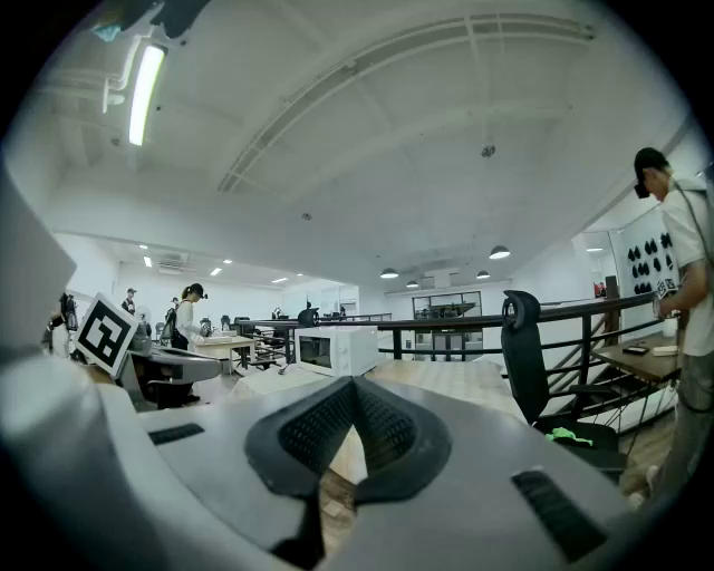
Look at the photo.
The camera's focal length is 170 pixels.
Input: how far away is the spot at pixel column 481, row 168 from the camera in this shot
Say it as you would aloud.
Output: Two hundred eleven centimetres
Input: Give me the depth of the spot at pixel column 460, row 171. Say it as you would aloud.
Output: Two hundred twenty-eight centimetres
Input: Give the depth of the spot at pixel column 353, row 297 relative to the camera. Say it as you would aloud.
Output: Six hundred thirty-five centimetres
